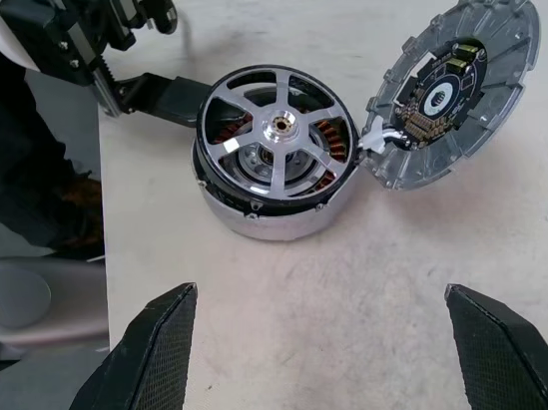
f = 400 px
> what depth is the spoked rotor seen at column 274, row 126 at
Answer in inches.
7.9 in.
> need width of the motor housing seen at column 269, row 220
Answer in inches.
3.3 in.
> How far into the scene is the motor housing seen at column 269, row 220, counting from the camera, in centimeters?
19.8 cm.
